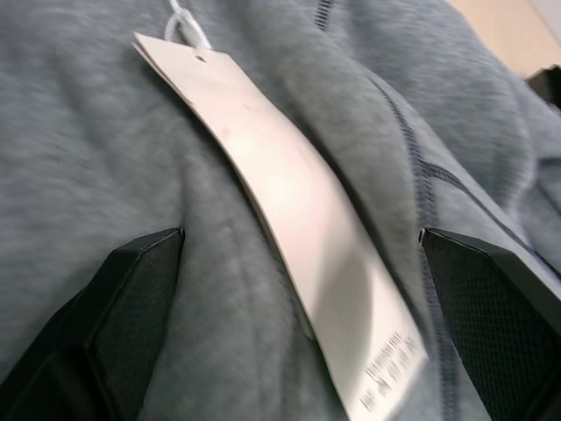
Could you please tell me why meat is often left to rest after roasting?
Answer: Resting lets the juices settle back through the meat, so less is lost when it is carved.
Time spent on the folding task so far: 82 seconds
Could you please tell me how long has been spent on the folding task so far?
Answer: So far, 82 seconds have been spent on the folding task.
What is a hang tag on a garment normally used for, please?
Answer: Showing brand, size or price details
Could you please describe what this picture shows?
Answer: A close-up of grey fabric with dark stitched seams and a long pale tag on a white cord lying across it, with black gripper fingers at the lower left and right.
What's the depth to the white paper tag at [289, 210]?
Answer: 10.2 cm
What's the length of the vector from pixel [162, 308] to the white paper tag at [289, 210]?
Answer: 4.4 cm
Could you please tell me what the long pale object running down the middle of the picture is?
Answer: A clothing hang tag
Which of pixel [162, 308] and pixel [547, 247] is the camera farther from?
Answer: pixel [547, 247]
